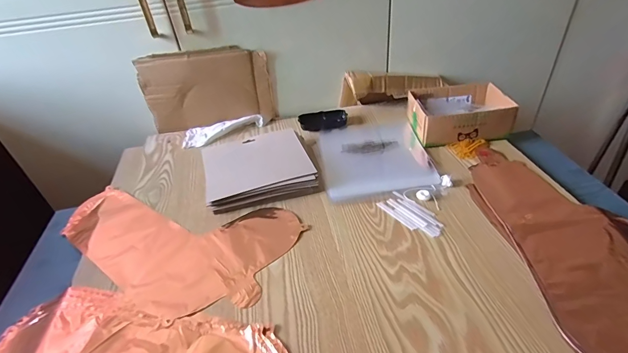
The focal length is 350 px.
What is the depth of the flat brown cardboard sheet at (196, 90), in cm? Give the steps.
Edge pixels: (143, 95), (270, 81)
Real size ≈ 29.0 cm
Size in the image = √((270 − 143)² + (95 − 81)²) = 128 px
Distance = focal length × real size / size in the image = 350 × 29.0 / 128 = 79.3 cm
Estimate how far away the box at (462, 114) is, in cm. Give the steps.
Edge pixels: (407, 118), (518, 106)
Real size ≈ 23.3 cm
Size in the image = √((518 − 407)² + (118 − 106)²) = 112 px
Distance = focal length × real size / size in the image = 350 × 23.3 / 112 = 72.8 cm
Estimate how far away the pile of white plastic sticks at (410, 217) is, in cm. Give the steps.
Edge pixels: (387, 199), (441, 233)
Real size ≈ 10.3 cm
Size in the image = √((441 − 387)² + (233 − 199)²) = 64 px
Distance = focal length × real size / size in the image = 350 × 10.3 / 64 = 56.3 cm
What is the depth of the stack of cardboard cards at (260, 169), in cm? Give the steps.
Edge pixels: (205, 191), (315, 165)
Real size ≈ 21.7 cm
Size in the image = √((315 − 205)² + (191 − 165)²) = 113 px
Distance = focal length × real size / size in the image = 350 × 21.7 / 113 = 67.2 cm
